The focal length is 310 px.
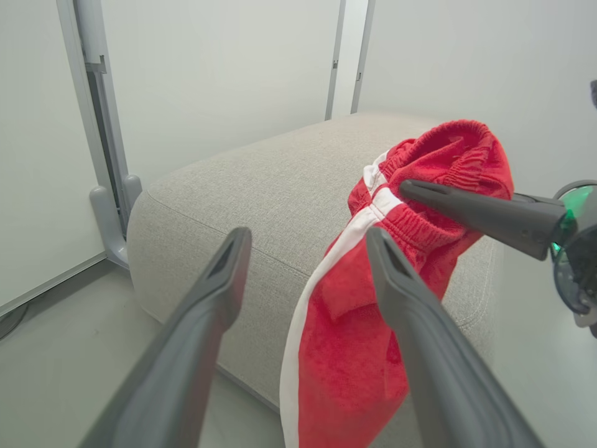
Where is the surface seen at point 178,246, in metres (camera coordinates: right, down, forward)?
(-0.162, 0.030, 0.420)

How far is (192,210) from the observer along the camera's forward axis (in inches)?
16.81

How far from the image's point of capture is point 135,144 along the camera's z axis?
2.329ft

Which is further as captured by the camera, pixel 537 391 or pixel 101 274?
pixel 101 274

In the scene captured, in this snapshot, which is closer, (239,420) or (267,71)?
(239,420)

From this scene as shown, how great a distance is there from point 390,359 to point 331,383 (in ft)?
0.13

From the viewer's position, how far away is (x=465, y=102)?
3.641 ft

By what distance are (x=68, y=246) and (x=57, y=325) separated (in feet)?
0.54

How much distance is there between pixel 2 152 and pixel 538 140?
1.48m

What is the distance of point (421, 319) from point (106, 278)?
2.853 ft

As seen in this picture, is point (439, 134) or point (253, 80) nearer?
point (439, 134)

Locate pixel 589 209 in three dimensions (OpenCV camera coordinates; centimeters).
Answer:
(12.8, -0.6, 12.0)

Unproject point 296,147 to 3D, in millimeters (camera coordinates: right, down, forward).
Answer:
(-2, -153, 599)

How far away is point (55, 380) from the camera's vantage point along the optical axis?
0.55 metres

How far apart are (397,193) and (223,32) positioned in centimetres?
82.7

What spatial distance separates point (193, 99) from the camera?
79.4 centimetres

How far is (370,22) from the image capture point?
121.4 cm

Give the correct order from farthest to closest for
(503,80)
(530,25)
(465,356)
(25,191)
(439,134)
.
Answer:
(503,80) > (530,25) > (25,191) > (439,134) > (465,356)

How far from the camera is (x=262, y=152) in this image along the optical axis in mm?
575

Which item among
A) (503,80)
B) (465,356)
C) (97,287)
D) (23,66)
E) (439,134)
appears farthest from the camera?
(503,80)

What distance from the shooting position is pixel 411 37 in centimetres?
113.5

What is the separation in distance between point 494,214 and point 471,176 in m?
0.03

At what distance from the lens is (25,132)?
0.52 metres
